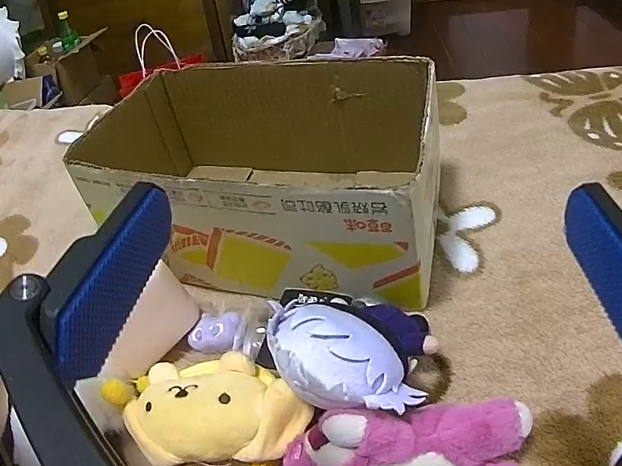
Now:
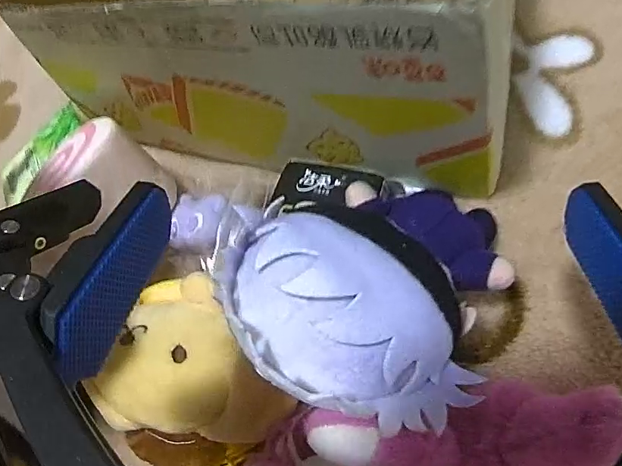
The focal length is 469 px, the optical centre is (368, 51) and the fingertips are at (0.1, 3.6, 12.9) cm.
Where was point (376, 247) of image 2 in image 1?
[357, 318]
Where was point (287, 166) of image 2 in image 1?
[285, 292]
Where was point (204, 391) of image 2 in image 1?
[242, 422]
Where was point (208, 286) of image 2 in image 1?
[243, 356]
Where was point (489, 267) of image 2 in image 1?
[423, 339]
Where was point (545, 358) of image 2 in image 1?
[467, 397]
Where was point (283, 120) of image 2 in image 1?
[286, 259]
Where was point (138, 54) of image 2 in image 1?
[189, 211]
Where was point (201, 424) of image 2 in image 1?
[237, 448]
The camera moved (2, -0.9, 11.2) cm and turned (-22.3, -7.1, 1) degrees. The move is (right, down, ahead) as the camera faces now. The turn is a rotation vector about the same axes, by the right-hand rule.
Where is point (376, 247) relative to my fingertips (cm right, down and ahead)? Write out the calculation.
In image 1: (357, 318)
Lens distortion: too large to triangulate
Depth by eye ≈ 11.6 cm
Right of the camera ≈ 0.2 cm
Down from the camera ≈ 5.2 cm
Offset = (right, down, depth) − fingertips = (0.2, 5.2, 11.6) − (0.1, 3.6, 12.9) = (0.1, 1.6, -1.3) cm
Between the fingers? maybe
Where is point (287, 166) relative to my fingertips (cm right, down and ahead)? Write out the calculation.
In image 1: (285, 292)
Lens distortion: too large to triangulate
Depth by eye ≈ 19.9 cm
Right of the camera ≈ -3.6 cm
Down from the camera ≈ 5.0 cm
Offset = (right, down, depth) − fingertips = (-3.6, 5.0, 19.9) − (0.1, 3.6, 12.9) = (-3.7, 1.4, 7.0) cm
Between the fingers? no
